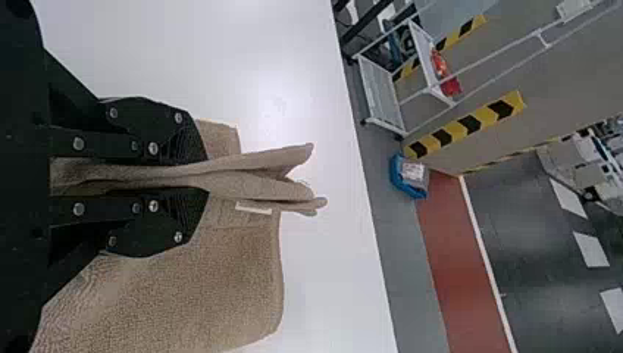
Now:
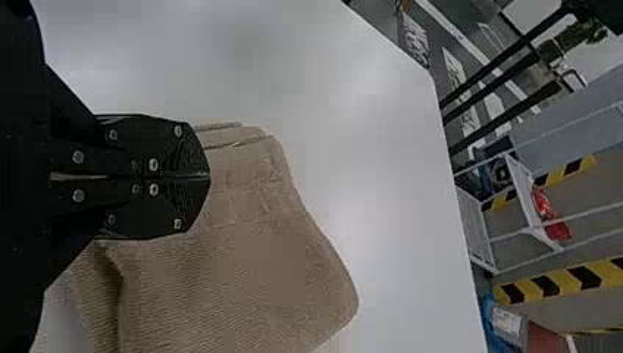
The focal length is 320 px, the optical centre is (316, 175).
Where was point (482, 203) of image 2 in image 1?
[393, 74]
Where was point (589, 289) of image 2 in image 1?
[473, 132]
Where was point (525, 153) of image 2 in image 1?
[429, 19]
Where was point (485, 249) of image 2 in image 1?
[395, 114]
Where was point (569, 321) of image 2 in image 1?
[459, 162]
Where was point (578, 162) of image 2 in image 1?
[470, 23]
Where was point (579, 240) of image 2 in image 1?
[467, 93]
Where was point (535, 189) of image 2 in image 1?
[435, 53]
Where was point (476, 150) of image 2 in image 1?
[386, 22]
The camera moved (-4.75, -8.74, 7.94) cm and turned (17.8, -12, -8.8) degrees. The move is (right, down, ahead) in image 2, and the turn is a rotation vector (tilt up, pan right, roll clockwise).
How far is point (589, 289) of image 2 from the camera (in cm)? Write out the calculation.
In image 1: (473, 132)
Lens distortion: small
Corrected for the turn = (473, 132) rotated by (-17.8, 12, 8.8) degrees = (569, 268)
Shift in y = 268 - 289 = -21 px
Pixels from centre = 268 - 175 = 93 px
Depth = (focal length * move down - pixels from centre * move ahead) / shift = (320 * (-8.74) - 93 * 7.94) / (-21) = (-2796.8 - 738.42) / (-21) = -3535.22 / (-21) = 168.3 cm
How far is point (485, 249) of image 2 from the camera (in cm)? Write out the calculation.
In image 1: (395, 114)
Lens distortion: small
Corrected for the turn = (395, 114) rotated by (-17.8, 12, 8.8) degrees = (472, 233)
Shift in y = 233 - 249 = -16 px
Pixels from centre = 233 - 175 = 58 px
Depth = (focal length * move down - pixels from centre * move ahead) / shift = (320 * (-8.74) - 58 * 7.94) / (-16) = (-2796.8 - 460.52) / (-16) = -3257.32 / (-16) = 203.6 cm
